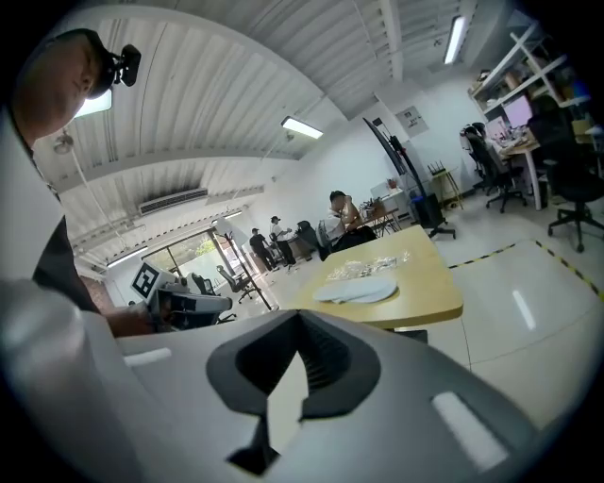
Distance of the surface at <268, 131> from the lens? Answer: The surface at <268, 131> sits about 2.31 meters away.
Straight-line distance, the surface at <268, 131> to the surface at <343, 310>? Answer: The distance is about 3.08 meters.
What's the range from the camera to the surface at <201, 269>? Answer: 4.05 meters or so.
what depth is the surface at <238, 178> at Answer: 3.39 meters, roughly.
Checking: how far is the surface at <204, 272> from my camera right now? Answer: I'd say 4.08 meters.
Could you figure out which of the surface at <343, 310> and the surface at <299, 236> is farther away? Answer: The surface at <299, 236>, it's more distant.
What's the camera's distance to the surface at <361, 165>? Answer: The surface at <361, 165> sits about 2.99 meters away.
